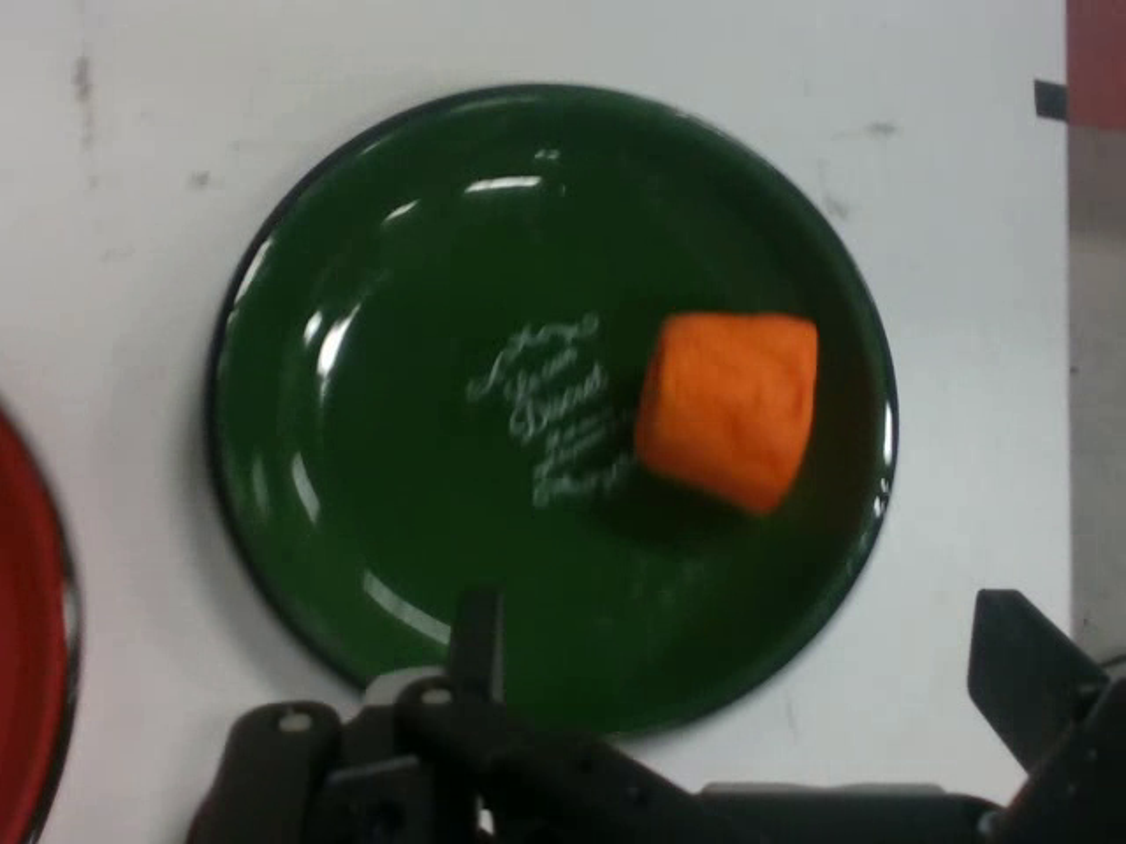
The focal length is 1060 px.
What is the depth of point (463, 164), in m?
0.382
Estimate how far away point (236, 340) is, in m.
0.348
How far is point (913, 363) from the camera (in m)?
0.416
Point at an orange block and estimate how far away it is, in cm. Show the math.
Location: (725, 417)
Edges: (708, 491), (748, 315)
Size in pixels = √((748 − 708)² + (491 − 315)²) = 180 px
True size ≈ 6.0 cm
Distance = focal length × true size ÷ size in pixels = 1060 × 6.0 ÷ 180 = 35.3 cm
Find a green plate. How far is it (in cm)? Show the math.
Location: (451, 299)
Edges: (218, 329), (890, 475)
Size in pixels = √((890 − 218)² + (475 − 329)²) = 688 px
True size ≈ 23.3 cm
Distance = focal length × true size ÷ size in pixels = 1060 × 23.3 ÷ 688 = 35.9 cm
